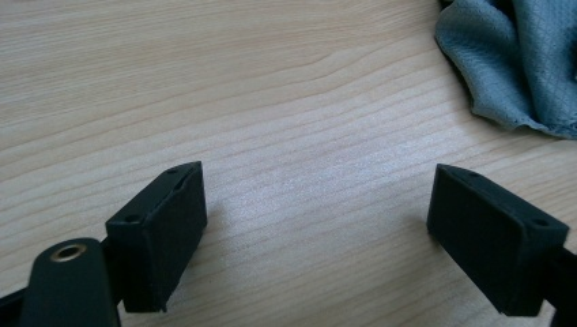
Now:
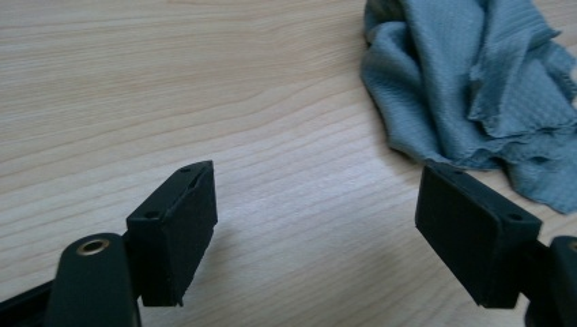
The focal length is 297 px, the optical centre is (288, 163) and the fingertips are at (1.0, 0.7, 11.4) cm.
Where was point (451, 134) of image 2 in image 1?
[551, 97]
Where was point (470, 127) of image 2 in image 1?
[574, 89]
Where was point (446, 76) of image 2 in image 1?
[550, 31]
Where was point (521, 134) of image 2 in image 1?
out of view
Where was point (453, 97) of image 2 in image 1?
[557, 54]
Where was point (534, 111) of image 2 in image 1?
out of view
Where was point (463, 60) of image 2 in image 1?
[570, 11]
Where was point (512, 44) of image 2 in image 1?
out of view
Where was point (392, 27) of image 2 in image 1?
out of view
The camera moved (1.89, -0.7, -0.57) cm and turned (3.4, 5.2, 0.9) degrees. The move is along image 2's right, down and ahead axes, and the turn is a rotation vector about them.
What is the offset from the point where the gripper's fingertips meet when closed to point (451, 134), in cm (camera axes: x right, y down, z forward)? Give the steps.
Match in image 1: (551, 97)
Lens distortion: small
Without the rotation = (551, 97) rotated by (-3.4, -5.2, -0.9) degrees = (503, 116)
Disparity in x = 503 - 451 = 52 px
Pixels from centre = 503 - 288 = 215 px
Depth = (focal length * move right - pixels from centre * move ahead) / disparity = (297 * 1.89 - 215 * (-0.57)) / 52 = (561.33 - (-122.55)) / 52 = 683.88 / 52 = 13.2 cm
Right of the camera = (x - centre x) * depth / focal length = (451 - 288) * 13.2 / 297 = 7.2 cm
Down from the camera = (y - centre y) * depth / focal length = (134 - 163) * 13.2 / 297 = -1.3 cm
From the fingertips = (right, down, depth) - fingertips = (7.2, -1.3, 13.2) - (1.0, 0.7, 11.4) = (6.2, -2.0, 1.8) cm
Would the fingertips close on that exact spot? no
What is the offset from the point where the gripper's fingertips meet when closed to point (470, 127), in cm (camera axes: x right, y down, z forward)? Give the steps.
Match in image 1: (574, 89)
Lens distortion: small
Without the rotation = (574, 89) rotated by (-3.4, -5.2, -0.9) degrees = (522, 108)
Disparity in x = 522 - 470 = 52 px
Pixels from centre = 522 - 288 = 234 px
Depth = (focal length * move right - pixels from centre * move ahead) / disparity = (297 * 1.89 - 234 * (-0.57)) / 52 = (561.33 - (-133.38)) / 52 = 694.71 / 52 = 13.4 cm
Right of the camera = (x - centre x) * depth / focal length = (470 - 288) * 13.4 / 297 = 8.2 cm
Down from the camera = (y - centre y) * depth / focal length = (127 - 163) * 13.4 / 297 = -1.6 cm
From the fingertips = (right, down, depth) - fingertips = (8.2, -1.6, 13.4) - (1.0, 0.7, 11.4) = (7.2, -2.3, 2.0) cm
Would the fingertips close on that exact spot? no
